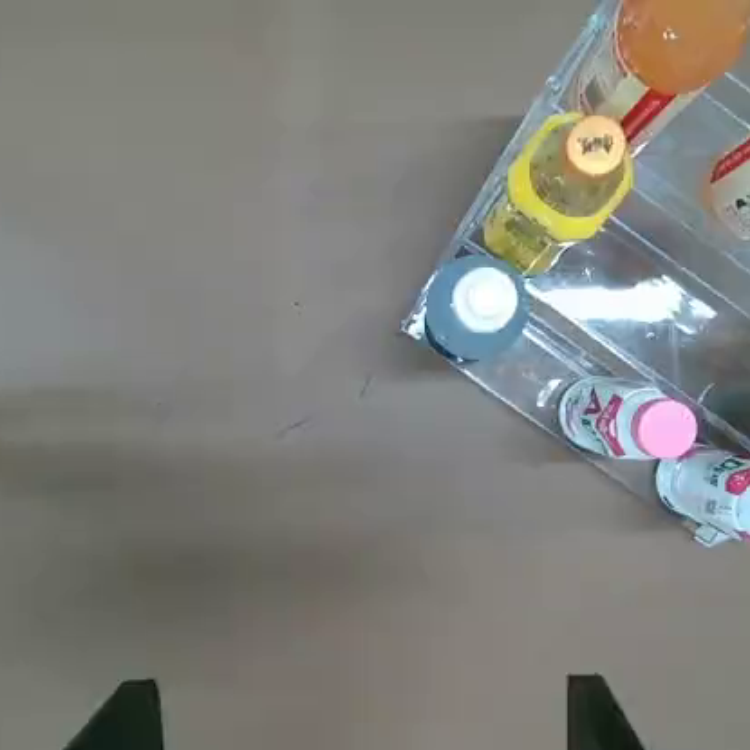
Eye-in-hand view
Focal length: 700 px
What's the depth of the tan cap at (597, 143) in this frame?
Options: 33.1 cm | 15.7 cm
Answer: 33.1 cm
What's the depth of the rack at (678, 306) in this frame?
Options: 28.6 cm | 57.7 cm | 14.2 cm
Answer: 57.7 cm
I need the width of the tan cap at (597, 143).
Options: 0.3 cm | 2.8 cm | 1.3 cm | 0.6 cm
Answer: 2.8 cm
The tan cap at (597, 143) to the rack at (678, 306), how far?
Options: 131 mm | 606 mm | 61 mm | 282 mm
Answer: 282 mm
